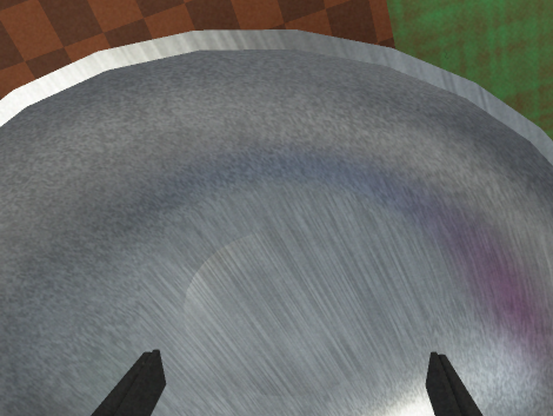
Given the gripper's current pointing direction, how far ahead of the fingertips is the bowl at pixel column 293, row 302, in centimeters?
3.7 centimetres

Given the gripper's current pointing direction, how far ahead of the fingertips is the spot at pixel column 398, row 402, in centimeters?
3.6 centimetres

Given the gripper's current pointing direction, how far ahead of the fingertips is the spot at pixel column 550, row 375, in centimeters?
1.0 centimetres

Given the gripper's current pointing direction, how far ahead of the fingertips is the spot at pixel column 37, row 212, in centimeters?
0.8 centimetres

